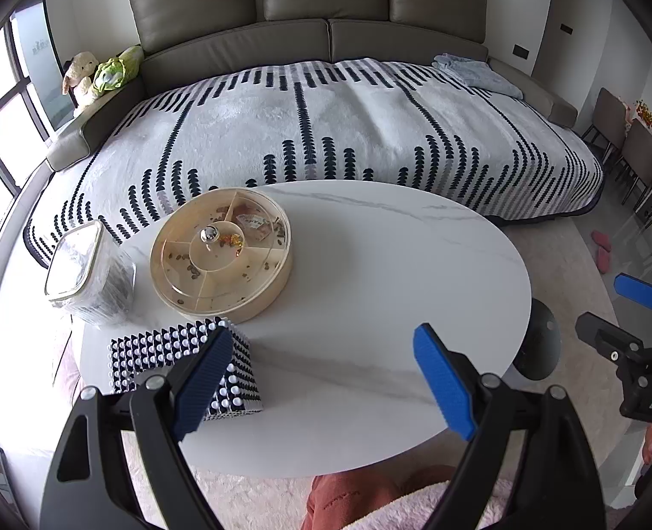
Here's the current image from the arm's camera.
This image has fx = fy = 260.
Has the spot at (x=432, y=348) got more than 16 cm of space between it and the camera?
No

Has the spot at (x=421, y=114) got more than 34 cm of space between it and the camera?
Yes

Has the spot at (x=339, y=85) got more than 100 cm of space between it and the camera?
No

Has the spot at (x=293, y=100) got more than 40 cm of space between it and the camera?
Yes

